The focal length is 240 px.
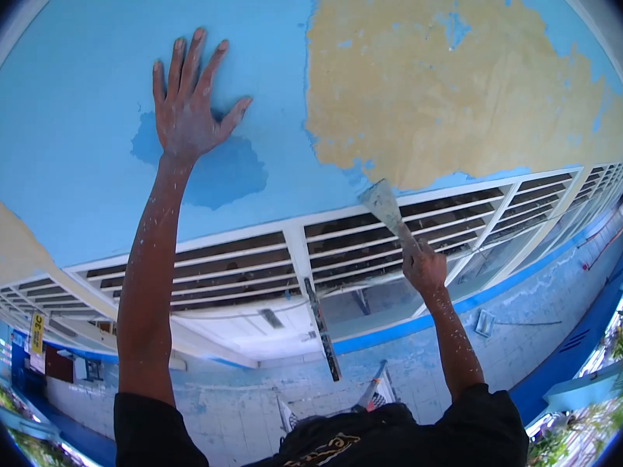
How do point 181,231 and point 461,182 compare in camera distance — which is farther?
point 461,182

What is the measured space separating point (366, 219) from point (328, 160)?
10.41 inches

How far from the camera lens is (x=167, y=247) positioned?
0.262 meters

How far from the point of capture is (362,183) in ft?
1.517

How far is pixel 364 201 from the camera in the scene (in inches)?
19.39

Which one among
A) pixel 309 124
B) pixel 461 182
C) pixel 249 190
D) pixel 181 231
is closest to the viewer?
pixel 309 124

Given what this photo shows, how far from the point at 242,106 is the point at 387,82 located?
22.0 cm

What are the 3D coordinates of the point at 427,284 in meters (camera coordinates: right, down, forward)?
(0.234, 0.104, 0.437)

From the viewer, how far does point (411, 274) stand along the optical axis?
0.459 metres

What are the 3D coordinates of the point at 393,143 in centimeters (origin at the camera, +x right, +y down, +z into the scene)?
(14.9, -16.3, 39.5)

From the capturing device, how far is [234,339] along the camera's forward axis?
5.698ft

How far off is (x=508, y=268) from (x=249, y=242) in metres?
2.185

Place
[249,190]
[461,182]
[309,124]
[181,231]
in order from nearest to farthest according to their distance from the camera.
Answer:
[309,124], [249,190], [181,231], [461,182]

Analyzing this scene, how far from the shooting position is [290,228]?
54.5 cm

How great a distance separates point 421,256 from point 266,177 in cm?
33.1

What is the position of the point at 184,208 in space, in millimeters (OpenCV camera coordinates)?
(-252, -49, 427)

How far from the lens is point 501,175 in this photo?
1.786 ft

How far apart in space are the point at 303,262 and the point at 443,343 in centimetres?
42.8

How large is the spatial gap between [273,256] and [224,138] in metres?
0.433

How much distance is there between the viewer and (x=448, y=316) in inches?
15.88

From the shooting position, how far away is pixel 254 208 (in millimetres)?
466

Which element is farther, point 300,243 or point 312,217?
point 300,243

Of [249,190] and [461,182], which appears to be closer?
[249,190]
